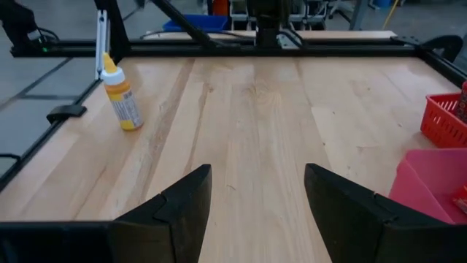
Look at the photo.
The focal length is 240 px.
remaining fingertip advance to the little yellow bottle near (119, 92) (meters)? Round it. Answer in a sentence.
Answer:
Projected onto the approach axis, the distance from the fingertips to the little yellow bottle near (119, 92) comes to 0.23 m.
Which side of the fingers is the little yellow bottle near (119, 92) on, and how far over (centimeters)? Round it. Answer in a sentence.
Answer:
The left-right offset of the little yellow bottle near (119, 92) with respect to the end effector is 17 cm left.
